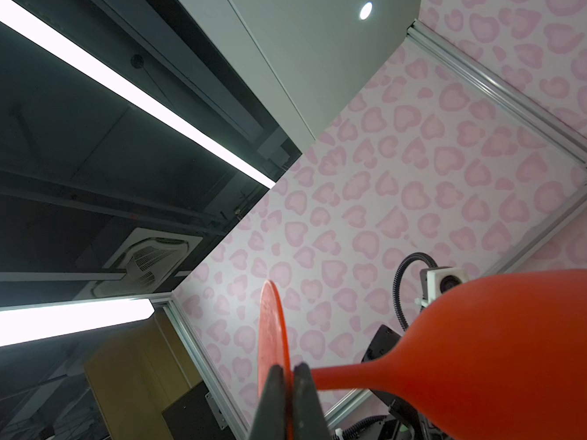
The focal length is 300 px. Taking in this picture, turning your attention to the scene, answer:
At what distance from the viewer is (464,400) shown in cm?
11.5

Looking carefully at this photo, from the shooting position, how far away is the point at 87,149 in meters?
2.390

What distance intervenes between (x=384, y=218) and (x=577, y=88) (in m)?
0.440

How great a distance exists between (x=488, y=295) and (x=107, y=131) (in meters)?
2.873

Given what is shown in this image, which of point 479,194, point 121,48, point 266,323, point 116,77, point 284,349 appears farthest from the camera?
point 121,48

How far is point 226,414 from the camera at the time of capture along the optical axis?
81.4cm

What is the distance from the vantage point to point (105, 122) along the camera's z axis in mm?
2322

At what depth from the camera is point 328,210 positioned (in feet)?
2.756

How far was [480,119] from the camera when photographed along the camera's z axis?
742 mm

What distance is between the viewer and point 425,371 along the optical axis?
12.1 centimetres

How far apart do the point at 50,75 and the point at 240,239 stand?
6.417 ft

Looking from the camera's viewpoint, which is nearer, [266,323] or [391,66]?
[266,323]

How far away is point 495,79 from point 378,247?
0.466 meters

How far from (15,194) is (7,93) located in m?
0.641

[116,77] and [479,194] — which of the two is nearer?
[479,194]

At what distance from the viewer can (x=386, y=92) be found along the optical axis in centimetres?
82.5

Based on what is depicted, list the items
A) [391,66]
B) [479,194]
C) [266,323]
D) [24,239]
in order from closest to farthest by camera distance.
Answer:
[266,323] < [479,194] < [391,66] < [24,239]

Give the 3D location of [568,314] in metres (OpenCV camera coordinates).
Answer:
(0.109, 0.035, 0.121)

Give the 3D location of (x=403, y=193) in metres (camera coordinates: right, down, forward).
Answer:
(0.287, -0.066, 0.782)

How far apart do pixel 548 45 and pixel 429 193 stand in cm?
34.2

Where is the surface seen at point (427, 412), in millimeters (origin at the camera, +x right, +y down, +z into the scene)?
(54, 73, 123)

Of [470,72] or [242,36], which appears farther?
[242,36]

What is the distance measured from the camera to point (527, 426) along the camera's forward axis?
108 millimetres
